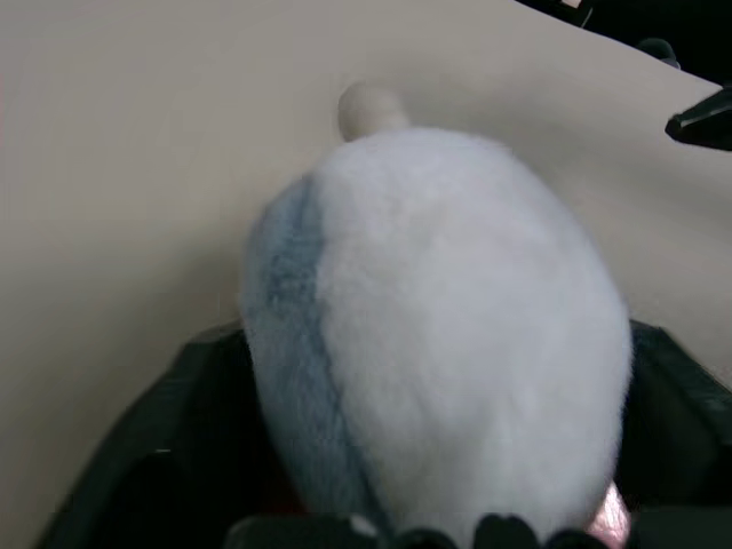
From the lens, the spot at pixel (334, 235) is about 2.6in away.
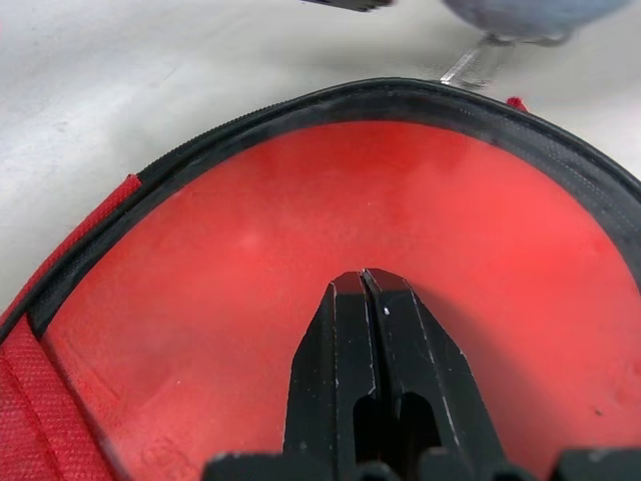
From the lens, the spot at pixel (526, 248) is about 4.2in away.
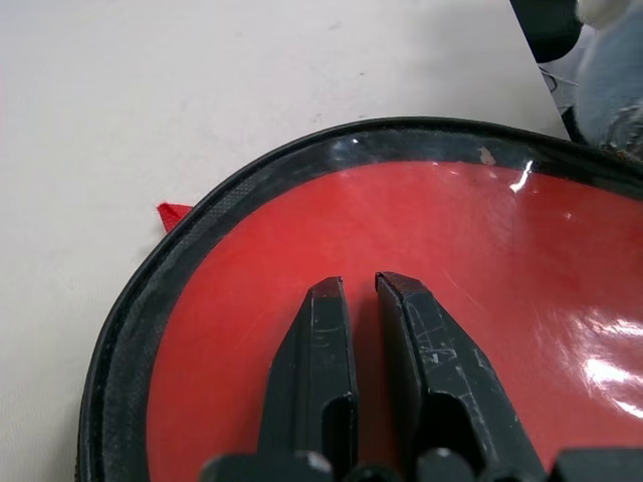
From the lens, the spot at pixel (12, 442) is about 4.1in away.
